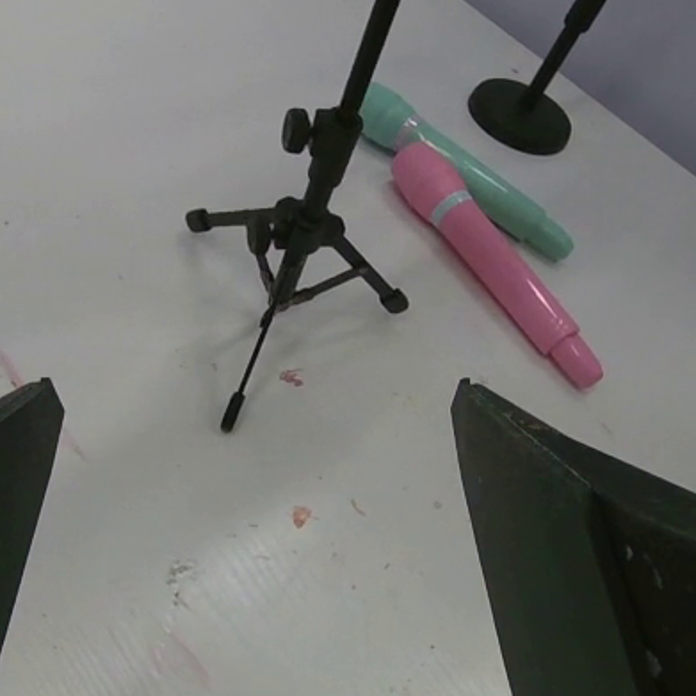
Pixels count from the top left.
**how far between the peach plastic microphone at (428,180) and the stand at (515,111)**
~21.3cm

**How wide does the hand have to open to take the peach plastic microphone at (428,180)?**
~3.5cm

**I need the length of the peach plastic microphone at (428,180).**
~23.7cm

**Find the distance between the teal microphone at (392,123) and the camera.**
~60.4cm

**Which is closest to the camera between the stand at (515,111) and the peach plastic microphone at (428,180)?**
the peach plastic microphone

